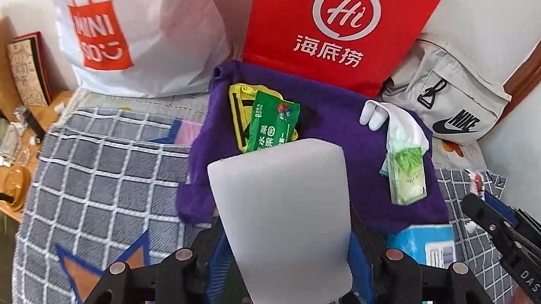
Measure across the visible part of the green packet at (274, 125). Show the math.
Physical span: about 5.0 cm
Endpoints: (250, 120), (293, 130)
Span in pixels = sqrt((293 - 250)^2 + (130 - 120)^2) = 44 px
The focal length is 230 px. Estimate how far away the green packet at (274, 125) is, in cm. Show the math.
Distance = focal length * physical span / span in pixels = 230 * 5.0 / 44 = 26.1 cm
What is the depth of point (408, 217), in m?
0.299
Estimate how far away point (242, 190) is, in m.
0.075
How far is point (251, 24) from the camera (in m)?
0.270
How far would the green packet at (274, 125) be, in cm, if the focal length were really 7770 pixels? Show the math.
Distance = focal length * physical span / span in pixels = 7770 * 5.0 / 44 = 883.0 cm
